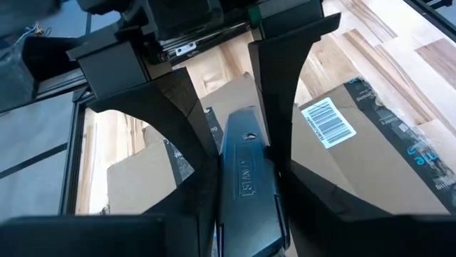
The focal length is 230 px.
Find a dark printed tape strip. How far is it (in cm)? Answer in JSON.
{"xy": [407, 141], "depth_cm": 31.4}
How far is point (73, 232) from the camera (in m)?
0.034
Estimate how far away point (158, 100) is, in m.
0.091
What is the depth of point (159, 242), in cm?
3.6
